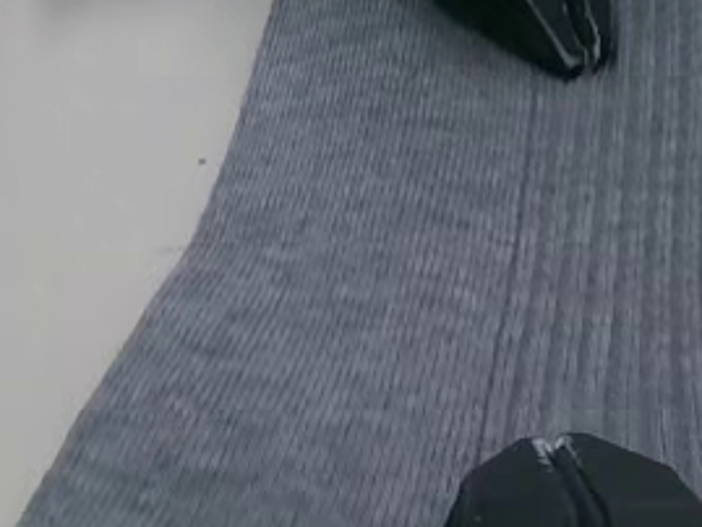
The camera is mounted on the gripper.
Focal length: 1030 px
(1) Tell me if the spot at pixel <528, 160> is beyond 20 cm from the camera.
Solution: No
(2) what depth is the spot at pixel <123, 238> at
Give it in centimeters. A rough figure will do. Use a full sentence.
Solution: The distance between the lens and the spot at pixel <123, 238> is 13 cm.
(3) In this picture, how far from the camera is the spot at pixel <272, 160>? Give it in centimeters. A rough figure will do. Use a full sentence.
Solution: Looking through the camera, the spot at pixel <272, 160> is about 14 cm away.
